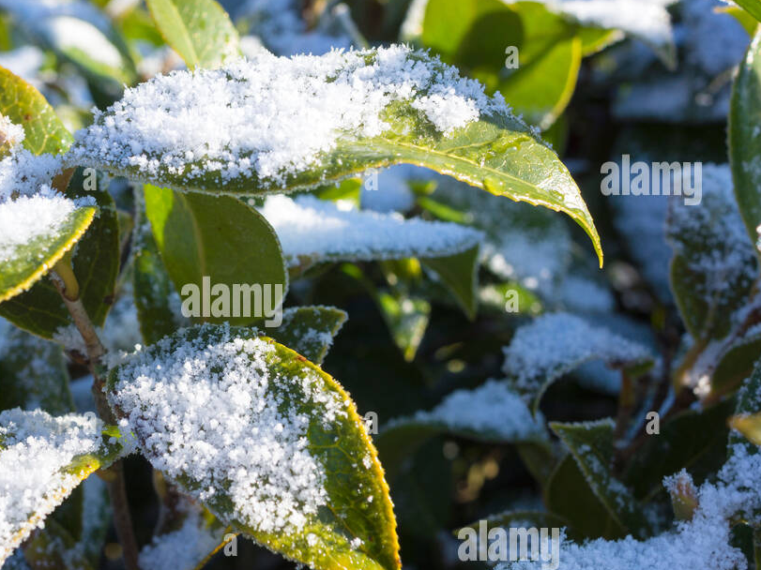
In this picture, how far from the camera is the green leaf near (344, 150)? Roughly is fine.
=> 7 in, roughly.
